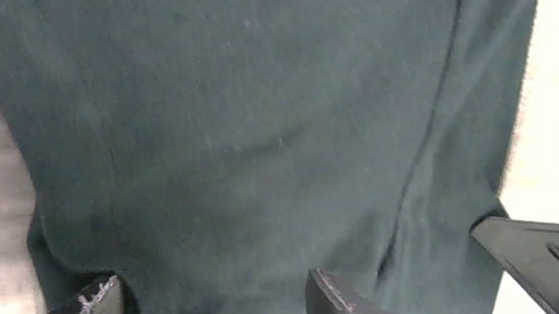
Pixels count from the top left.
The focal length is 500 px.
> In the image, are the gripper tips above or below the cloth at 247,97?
below
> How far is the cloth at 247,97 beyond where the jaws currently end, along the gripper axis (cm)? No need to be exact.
5 centimetres
